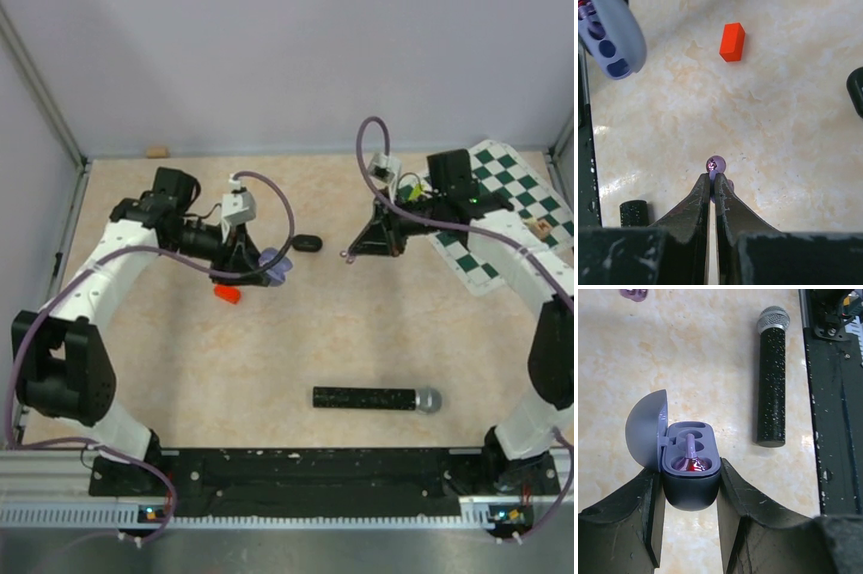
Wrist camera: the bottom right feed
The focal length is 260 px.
<question>In terms of depth, which comes first from the camera: the charging case located at (x=692, y=494) or the surface at (x=688, y=301)?</question>
<answer>The charging case located at (x=692, y=494) is the nearer one.</answer>
<question>In terms of depth, which comes first from the camera: the surface at (x=815, y=304) or the surface at (x=805, y=494)?</question>
<answer>The surface at (x=805, y=494) is the nearer one.</answer>
<question>In terms of depth, which comes first from the camera: the surface at (x=800, y=389) or the surface at (x=655, y=485)?</question>
<answer>The surface at (x=655, y=485) is the nearer one.</answer>
<question>Estimate the distance between the camera and the surface at (x=736, y=382). Measure in inches.</question>
<answer>It's roughly 16.1 inches from the lens.</answer>
